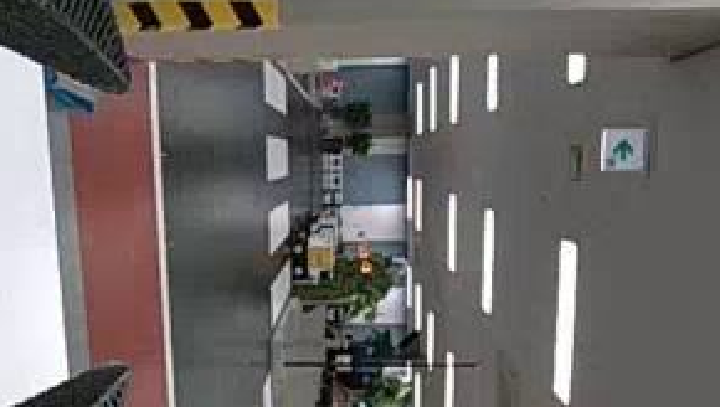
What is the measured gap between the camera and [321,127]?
1267.0 centimetres

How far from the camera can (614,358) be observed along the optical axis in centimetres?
339.2

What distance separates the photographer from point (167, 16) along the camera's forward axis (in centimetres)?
199.9

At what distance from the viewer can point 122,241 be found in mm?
2478

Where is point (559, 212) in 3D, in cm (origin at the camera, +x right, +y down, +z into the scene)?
(159.4, 7.4, 435.1)

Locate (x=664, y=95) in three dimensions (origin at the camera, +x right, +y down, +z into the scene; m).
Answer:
(1.597, -0.566, 2.892)

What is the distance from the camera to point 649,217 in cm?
302.2

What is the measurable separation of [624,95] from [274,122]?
4932mm

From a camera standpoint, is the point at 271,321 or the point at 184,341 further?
the point at 271,321

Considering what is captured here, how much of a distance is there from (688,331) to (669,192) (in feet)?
2.329

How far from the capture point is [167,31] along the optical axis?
2.049 m

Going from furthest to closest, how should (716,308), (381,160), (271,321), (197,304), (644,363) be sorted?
(381,160) > (271,321) > (197,304) > (644,363) > (716,308)

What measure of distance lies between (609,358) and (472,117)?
4.659 m

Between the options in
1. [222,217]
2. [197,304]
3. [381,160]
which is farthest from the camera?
[381,160]

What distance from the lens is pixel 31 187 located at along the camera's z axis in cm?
45.0

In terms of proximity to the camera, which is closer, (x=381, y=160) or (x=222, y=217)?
(x=222, y=217)

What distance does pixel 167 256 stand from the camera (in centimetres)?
309.6

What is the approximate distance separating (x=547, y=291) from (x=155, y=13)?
379.8cm

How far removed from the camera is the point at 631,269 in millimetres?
3198

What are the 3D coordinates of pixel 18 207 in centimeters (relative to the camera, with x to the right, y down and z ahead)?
(-28.2, 0.3, 43.2)

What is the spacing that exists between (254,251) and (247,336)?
37.66 inches

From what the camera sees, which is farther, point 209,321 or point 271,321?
point 271,321

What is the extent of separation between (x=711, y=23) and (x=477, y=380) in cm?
588.7
